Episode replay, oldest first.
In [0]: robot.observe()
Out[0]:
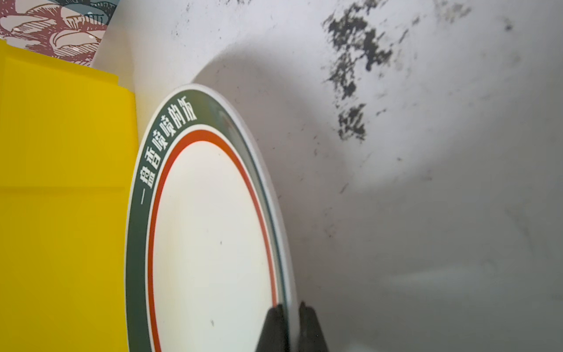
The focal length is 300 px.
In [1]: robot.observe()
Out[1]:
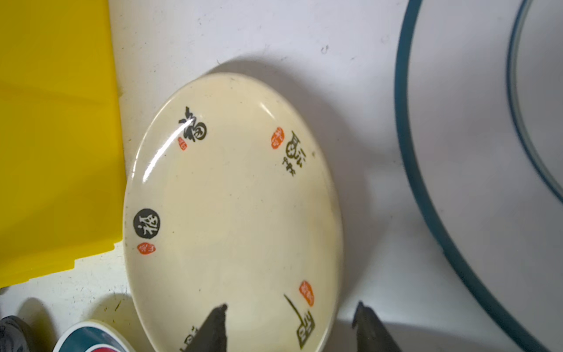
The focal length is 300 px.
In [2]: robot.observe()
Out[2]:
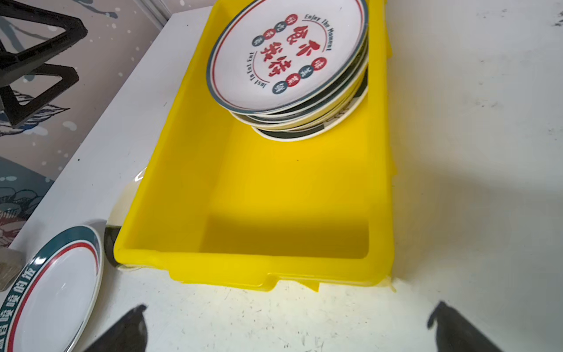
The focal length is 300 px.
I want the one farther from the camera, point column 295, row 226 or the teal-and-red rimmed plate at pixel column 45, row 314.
the teal-and-red rimmed plate at pixel column 45, row 314
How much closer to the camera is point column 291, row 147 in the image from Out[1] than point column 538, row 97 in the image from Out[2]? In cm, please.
11.7cm
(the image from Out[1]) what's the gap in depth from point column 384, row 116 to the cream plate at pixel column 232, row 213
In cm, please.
4.7cm
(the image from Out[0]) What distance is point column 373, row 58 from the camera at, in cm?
9.6cm
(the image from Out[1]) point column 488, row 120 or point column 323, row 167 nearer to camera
point column 488, row 120
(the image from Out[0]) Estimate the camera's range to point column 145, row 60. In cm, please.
25.5cm
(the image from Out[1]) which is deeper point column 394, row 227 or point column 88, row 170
point column 88, row 170
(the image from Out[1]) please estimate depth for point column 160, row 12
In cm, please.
20.7cm
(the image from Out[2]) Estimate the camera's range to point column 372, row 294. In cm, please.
25.5cm
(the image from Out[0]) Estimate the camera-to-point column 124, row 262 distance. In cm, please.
22.6cm
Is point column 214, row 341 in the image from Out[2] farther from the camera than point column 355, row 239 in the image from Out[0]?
yes
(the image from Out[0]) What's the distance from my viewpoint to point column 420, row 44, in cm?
8.4cm
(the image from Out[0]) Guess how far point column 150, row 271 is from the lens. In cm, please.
20.5cm
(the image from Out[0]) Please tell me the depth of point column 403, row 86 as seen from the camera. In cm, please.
8.8cm
